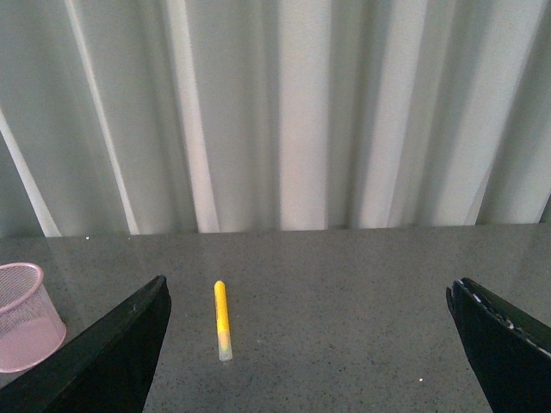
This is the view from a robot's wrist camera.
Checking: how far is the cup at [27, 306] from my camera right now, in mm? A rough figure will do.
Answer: 376 mm
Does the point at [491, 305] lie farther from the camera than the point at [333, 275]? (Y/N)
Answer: N
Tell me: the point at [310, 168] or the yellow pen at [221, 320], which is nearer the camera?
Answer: the yellow pen at [221, 320]
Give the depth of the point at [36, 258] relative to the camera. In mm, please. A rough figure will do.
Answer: 602 mm
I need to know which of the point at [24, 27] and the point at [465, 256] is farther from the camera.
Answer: the point at [465, 256]
